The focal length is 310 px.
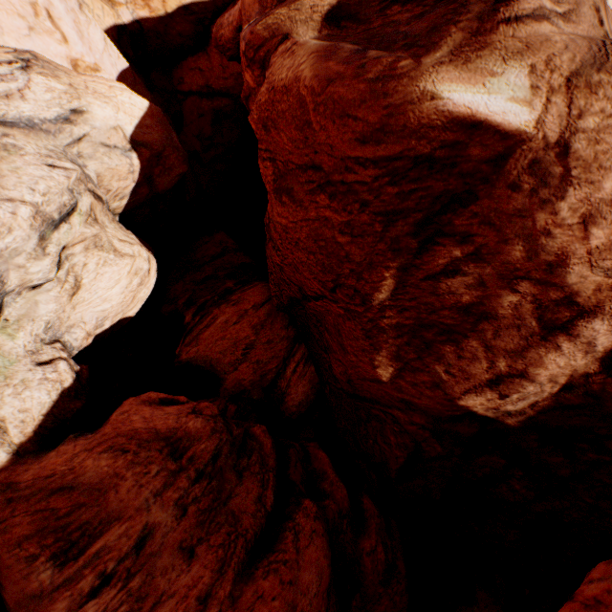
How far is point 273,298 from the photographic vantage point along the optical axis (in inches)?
484

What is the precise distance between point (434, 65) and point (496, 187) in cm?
229

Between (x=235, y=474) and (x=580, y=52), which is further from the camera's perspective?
(x=235, y=474)

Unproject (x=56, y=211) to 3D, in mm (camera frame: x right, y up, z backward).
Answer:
(-5415, 2048, -6652)

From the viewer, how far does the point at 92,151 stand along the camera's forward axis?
8023mm

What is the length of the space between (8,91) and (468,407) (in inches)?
503

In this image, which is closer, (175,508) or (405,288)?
(175,508)

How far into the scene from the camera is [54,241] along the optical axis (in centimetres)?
677

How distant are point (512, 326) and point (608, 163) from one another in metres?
2.96

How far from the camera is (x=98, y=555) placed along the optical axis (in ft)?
15.2

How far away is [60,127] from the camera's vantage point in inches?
285

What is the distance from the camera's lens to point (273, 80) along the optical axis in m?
7.45

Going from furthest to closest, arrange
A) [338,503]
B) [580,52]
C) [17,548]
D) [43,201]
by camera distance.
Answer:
[338,503] → [43,201] → [580,52] → [17,548]

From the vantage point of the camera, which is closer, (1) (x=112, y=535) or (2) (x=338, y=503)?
(1) (x=112, y=535)

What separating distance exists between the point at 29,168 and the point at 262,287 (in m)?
8.52

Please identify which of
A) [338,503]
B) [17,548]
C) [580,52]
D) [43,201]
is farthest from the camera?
[338,503]

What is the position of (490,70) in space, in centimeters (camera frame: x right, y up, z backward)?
(299, 382, -496)

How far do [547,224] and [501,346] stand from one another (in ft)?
8.16

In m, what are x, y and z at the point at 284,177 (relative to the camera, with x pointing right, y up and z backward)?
(-0.58, 3.46, -8.23)

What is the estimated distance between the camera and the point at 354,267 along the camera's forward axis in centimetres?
711

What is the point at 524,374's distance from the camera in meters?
6.34

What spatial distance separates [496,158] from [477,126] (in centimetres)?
60

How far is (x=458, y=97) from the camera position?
4.87m
